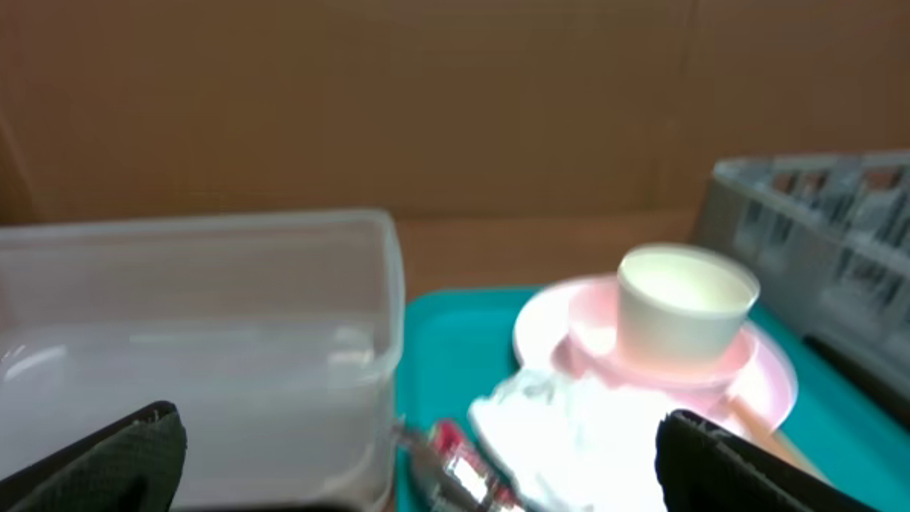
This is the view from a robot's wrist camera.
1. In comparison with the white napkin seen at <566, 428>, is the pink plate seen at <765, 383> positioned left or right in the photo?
Right.
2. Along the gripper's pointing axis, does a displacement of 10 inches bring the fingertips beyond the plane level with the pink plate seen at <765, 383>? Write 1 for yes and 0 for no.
1
